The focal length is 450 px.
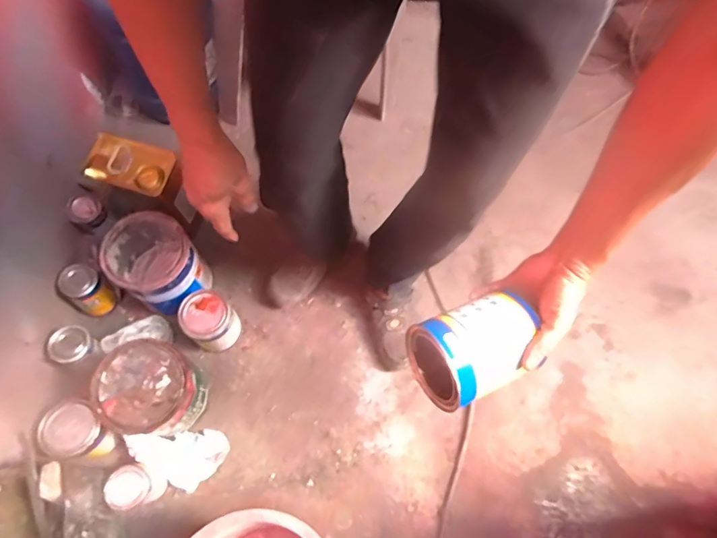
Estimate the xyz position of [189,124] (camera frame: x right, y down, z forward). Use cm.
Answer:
(-17.4, -14.9, 46.0)

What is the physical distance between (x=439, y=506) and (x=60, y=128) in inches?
43.99

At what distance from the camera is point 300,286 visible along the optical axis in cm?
104.2

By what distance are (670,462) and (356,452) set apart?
66.0cm

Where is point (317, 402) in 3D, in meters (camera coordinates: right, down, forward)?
(-0.092, 0.297, 0.993)

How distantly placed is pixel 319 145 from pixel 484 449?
0.694 m

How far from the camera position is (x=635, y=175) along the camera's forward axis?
1.321 ft

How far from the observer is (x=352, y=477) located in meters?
0.914

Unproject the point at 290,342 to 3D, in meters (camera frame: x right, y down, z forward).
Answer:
(-0.160, 0.172, 1.049)

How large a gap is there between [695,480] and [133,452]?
114.0 centimetres

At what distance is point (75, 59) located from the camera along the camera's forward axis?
1015mm

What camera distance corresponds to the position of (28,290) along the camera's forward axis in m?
0.879

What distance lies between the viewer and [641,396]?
39.82 inches

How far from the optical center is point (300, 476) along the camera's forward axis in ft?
2.994

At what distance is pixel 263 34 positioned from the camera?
55.0 centimetres

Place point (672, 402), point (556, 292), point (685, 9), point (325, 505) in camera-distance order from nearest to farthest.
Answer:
1. point (556, 292)
2. point (325, 505)
3. point (672, 402)
4. point (685, 9)

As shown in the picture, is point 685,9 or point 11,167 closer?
point 11,167

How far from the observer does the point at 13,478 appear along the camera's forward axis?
70.8 cm

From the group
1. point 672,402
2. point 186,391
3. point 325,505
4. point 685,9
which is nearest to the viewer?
point 186,391

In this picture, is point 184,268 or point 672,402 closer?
point 184,268

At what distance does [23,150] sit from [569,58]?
969 millimetres

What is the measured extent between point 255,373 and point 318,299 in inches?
8.73
